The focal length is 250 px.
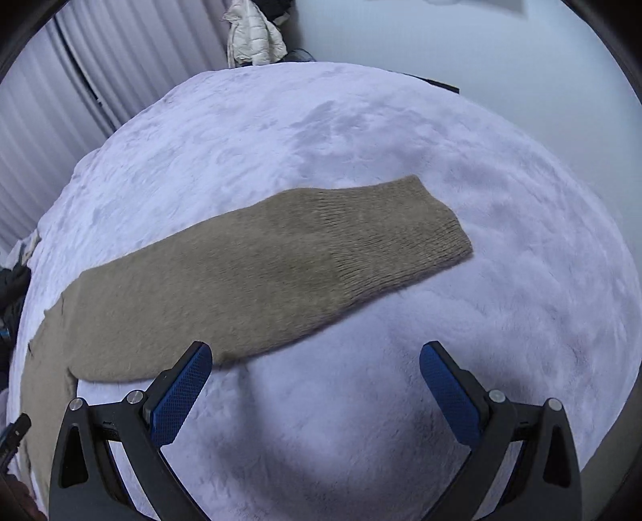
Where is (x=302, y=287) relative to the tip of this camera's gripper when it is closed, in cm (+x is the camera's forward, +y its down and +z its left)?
(0.5, -2.8, 0.8)

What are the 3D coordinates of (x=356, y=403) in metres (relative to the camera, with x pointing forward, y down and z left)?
(0.100, 0.059, -0.019)

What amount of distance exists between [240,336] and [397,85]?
0.968ft

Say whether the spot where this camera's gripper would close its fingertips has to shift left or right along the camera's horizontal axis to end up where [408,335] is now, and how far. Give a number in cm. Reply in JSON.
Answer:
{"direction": "right", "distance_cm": 4.3}

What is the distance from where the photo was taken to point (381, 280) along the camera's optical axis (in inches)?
4.79

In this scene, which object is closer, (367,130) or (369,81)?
(367,130)

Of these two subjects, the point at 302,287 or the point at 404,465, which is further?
the point at 302,287

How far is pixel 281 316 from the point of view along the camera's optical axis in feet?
0.43

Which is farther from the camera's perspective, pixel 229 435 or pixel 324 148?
pixel 324 148

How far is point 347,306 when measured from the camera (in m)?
0.12

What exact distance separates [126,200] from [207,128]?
18.2 cm

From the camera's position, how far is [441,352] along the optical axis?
0.288ft

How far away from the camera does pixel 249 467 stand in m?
0.10

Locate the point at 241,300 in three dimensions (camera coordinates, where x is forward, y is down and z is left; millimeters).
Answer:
(145, 17, 45)

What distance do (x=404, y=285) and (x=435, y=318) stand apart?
0.02 meters

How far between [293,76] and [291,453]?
20.21 inches

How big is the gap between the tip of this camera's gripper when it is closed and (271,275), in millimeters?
47

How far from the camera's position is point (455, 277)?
0.11 meters

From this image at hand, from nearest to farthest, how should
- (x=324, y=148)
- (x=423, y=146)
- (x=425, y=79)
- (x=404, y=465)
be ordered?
(x=404, y=465)
(x=423, y=146)
(x=324, y=148)
(x=425, y=79)

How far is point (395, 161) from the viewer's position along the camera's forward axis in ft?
0.53

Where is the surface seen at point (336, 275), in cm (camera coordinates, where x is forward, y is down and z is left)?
(13.0, 0.1, -1.1)

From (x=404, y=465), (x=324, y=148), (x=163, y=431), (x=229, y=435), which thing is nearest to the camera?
(x=163, y=431)

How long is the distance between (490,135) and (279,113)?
0.842 ft

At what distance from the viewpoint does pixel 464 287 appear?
10.9cm

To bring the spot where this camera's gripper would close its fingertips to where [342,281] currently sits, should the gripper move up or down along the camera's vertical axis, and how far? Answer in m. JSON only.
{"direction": "up", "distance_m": 0.032}

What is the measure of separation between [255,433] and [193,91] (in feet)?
3.21

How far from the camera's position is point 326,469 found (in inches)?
3.46
